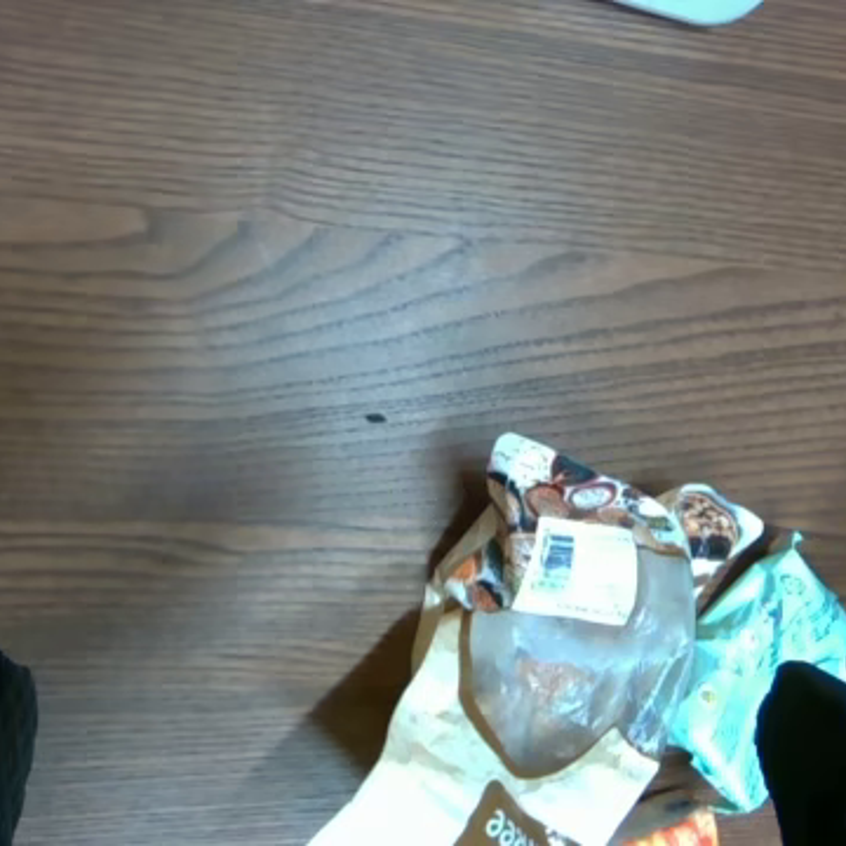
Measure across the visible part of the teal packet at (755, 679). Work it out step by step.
Real span ≈ 9.9 cm
Edge pixels: (694, 757), (826, 590)
Span in pixels = √((826 - 694)² + (757 - 590)²) = 213 px
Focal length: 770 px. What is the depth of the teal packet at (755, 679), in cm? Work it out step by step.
Depth = focal length · real span / span in pixels = 770 · 9.9 / 213 = 35.8 cm
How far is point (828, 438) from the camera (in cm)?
37.4
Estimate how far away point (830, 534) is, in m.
0.38
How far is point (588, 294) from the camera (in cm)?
34.1
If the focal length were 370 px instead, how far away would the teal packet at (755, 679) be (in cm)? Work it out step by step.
Depth = focal length · real span / span in pixels = 370 · 9.9 / 213 = 17.2 cm
